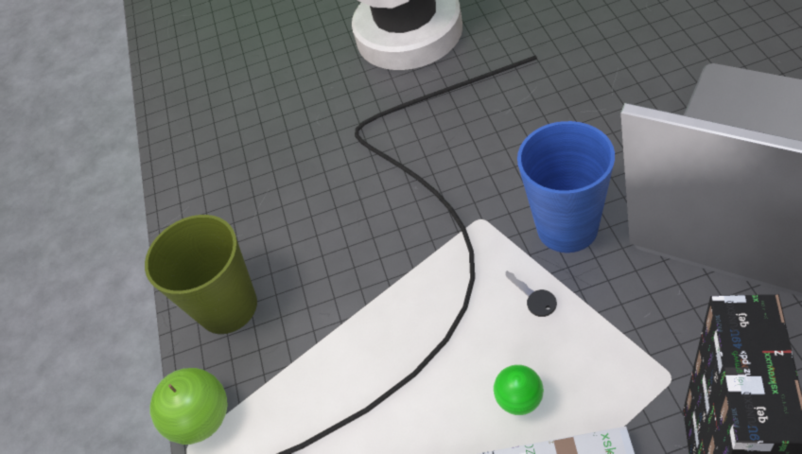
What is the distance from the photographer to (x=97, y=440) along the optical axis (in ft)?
5.453

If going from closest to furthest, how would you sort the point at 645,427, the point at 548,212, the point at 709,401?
the point at 709,401 < the point at 645,427 < the point at 548,212

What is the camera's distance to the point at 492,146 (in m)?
0.818

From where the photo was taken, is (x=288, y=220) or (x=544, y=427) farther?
(x=288, y=220)

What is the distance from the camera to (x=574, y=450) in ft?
1.980

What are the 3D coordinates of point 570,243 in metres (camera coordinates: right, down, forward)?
(0.152, 0.015, 0.709)

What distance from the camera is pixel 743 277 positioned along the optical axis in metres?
0.671

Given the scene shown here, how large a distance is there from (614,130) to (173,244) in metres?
0.444

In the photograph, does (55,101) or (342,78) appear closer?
(342,78)

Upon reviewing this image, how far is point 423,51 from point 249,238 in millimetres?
287

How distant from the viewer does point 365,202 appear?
80.4 cm

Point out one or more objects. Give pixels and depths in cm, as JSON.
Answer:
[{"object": "ball", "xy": [518, 390], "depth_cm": 61.3}]

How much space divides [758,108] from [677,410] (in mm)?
326

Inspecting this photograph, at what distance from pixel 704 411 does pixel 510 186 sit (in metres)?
0.318

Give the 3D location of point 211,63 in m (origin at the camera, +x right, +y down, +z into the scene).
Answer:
(-0.235, -0.202, 0.984)

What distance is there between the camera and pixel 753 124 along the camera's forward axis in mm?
758

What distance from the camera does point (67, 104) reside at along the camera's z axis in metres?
2.351

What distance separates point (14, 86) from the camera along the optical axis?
245.2 cm
